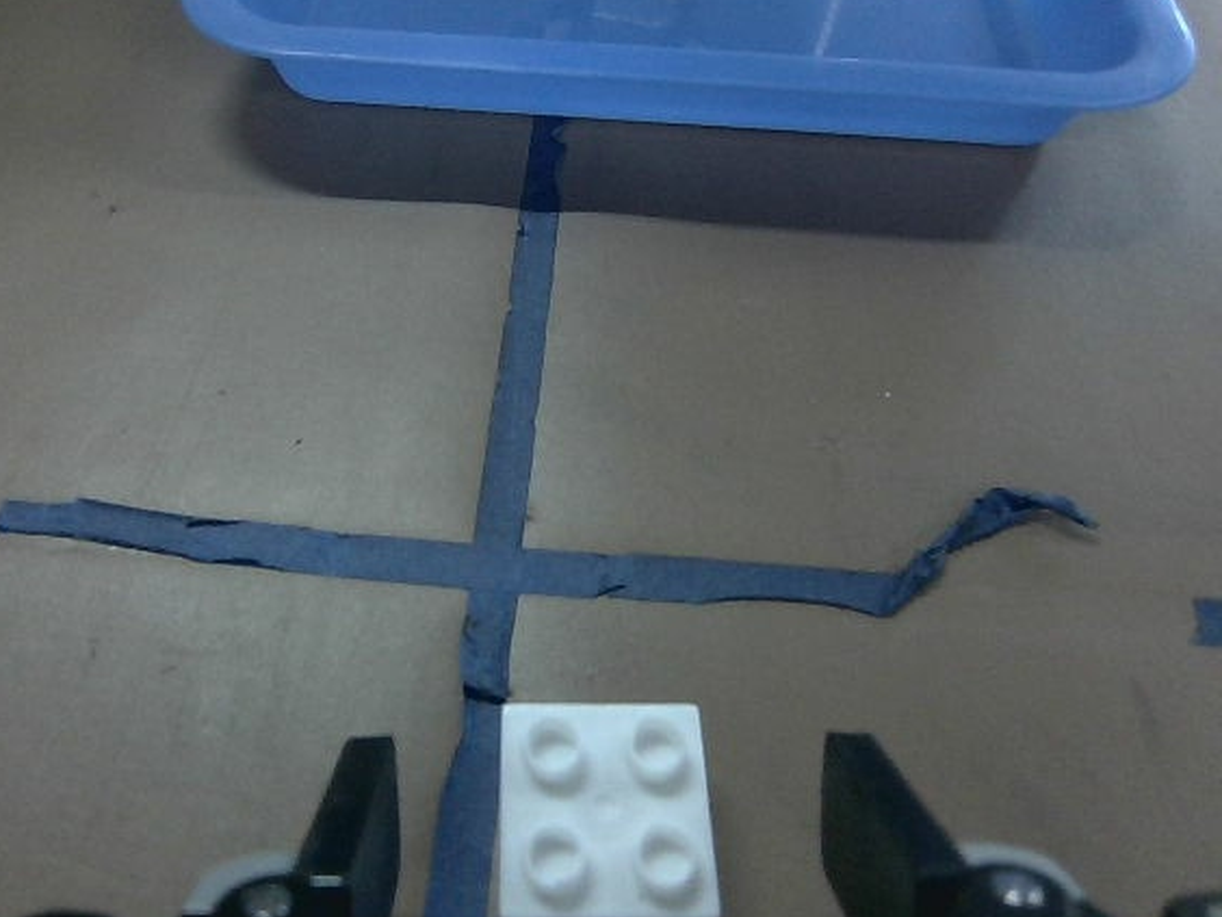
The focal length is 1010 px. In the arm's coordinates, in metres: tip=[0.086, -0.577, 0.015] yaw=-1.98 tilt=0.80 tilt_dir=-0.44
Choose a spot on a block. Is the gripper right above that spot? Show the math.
Block: at (607, 859)
Going straight down, the gripper lands at: (607, 783)
Error right in the picture ≈ -0.001 m
Error up in the picture ≈ -0.012 m
Picture right, in the arm's axes = (cos(yaw), sin(yaw)) = (cos(-1.98), sin(-1.98)) = (-0.398, -0.917)
Picture up, in the arm's axes = (-sin(yaw), cos(yaw)) = (0.917, -0.398)
Move = error right × picture right + error up × picture up = -0.001 × (-0.398, -0.917) + (-0.012) × (0.917, -0.398) = (-0.011, 0.006) m
Goal = tip + move = (0.086, -0.577) + (-0.011, 0.006) = (0.075, -0.571) m
Length of the move = √((-0.011)² + 0.006²) = 0.013 m
Lined up (within 0.02 m)? 0.013 < 0.02, so yes
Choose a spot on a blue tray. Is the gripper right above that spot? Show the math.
Blue tray: at (965, 20)
Going straight down, the gripper lands at: (607, 783)
Error right in the picture ≈ 0.126 m
Error up in the picture ≈ 0.239 m
Picture right, in the arm's axes = (cos(yaw), sin(yaw)) = (cos(-1.98), sin(-1.98)) = (-0.398, -0.917)
Picture up, in the arm's axes = (-sin(yaw), cos(yaw)) = (0.917, -0.398)
Move = error right × picture right + error up × picture up = 0.126 × (-0.398, -0.917) + 0.239 × (0.917, -0.398) = (0.169, -0.211) m
Goal = tip + move = (0.086, -0.577) + (0.169, -0.211) = (0.255, -0.788) m
Length of the move = √(0.169² + (-0.211)²) = 0.270 m
Lined up (within 0.02 m)? 0.270 ≥ 0.02, so no
